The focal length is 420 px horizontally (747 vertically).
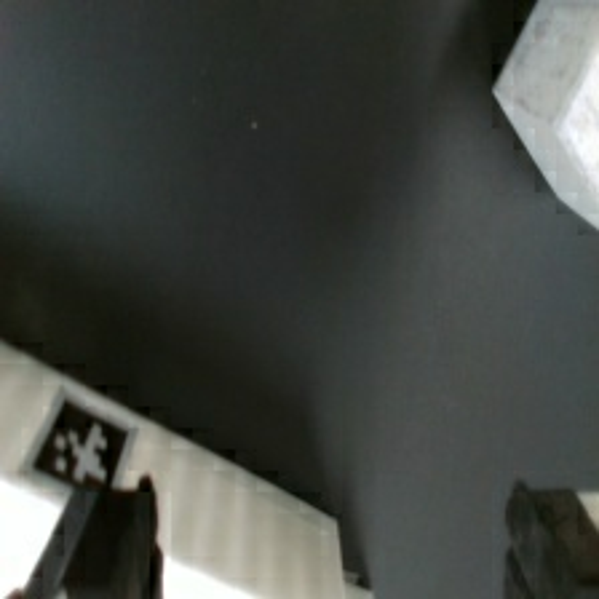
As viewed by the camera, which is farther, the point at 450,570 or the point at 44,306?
the point at 450,570

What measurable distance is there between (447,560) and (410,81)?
101 mm

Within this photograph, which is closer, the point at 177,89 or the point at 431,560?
the point at 177,89

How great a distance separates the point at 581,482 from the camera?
0.511ft

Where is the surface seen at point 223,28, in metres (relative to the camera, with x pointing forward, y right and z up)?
(0.115, -0.022, 0.041)

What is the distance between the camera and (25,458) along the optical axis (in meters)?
0.116

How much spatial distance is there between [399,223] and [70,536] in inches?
3.82

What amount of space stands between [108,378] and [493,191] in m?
0.125

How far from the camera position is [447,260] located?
134mm

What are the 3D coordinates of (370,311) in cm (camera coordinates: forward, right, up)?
(13.6, 2.1, -0.3)

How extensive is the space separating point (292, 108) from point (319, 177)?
14 millimetres

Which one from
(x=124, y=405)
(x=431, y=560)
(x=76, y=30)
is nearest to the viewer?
(x=76, y=30)

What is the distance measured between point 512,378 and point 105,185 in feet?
0.440

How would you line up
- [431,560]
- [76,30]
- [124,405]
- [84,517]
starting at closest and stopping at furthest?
1. [84,517]
2. [76,30]
3. [124,405]
4. [431,560]

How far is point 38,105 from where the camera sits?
116 millimetres

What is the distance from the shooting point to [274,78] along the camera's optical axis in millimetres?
119

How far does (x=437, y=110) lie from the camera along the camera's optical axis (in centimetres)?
12.3

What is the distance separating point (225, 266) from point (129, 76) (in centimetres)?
4.0

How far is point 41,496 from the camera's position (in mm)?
112

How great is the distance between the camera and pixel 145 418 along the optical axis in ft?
0.457

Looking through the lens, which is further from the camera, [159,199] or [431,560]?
[431,560]

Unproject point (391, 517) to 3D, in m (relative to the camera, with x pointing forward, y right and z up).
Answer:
(0.154, 0.032, -0.046)

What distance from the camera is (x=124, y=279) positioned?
128 mm
